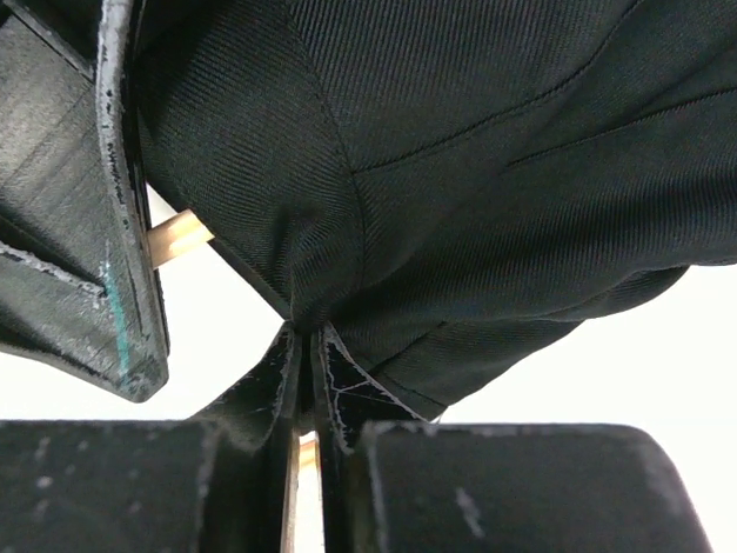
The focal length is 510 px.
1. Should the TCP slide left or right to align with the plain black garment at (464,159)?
Should be right.
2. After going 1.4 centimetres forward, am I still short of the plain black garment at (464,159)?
Yes.
